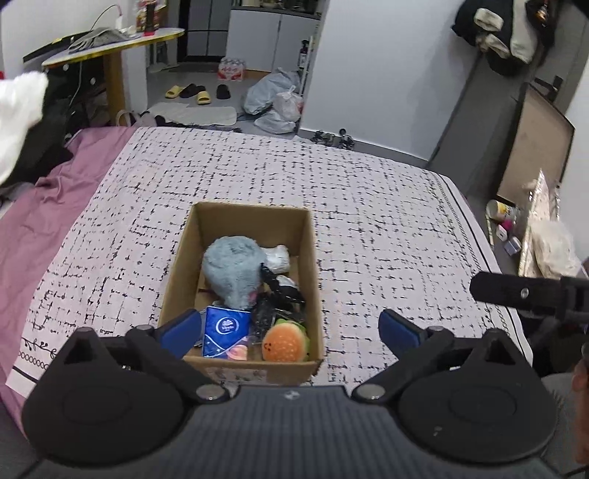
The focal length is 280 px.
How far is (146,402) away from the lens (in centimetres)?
4.9

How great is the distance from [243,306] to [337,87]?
1.471 m

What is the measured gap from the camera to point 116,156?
0.545 m

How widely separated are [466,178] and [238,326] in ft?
4.813

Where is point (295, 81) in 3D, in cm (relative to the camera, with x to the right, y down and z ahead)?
(2.9, -105.3, 152.8)

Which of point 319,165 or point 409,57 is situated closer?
point 319,165

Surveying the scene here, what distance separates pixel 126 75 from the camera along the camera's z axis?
48.01 inches

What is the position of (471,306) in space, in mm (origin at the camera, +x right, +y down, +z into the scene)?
(340, 113, 425)

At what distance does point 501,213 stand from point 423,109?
1.034 meters

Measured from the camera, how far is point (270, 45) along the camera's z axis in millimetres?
2084

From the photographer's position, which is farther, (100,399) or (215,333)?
(215,333)

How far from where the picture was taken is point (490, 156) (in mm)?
655

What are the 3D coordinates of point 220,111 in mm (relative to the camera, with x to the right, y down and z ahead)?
(-484, -928, 1694)

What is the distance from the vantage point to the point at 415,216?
56.6 centimetres

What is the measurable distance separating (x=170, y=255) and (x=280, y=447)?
39.5 cm

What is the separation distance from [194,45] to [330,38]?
7.370 ft

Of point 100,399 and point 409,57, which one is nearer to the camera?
point 100,399

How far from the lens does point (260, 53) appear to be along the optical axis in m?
2.153

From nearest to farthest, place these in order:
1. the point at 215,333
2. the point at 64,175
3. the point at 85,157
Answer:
the point at 215,333 → the point at 64,175 → the point at 85,157

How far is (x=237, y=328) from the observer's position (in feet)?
0.951

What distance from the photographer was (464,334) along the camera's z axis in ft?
1.250

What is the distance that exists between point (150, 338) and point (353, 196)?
53.6 cm

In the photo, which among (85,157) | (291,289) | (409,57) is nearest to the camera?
(291,289)
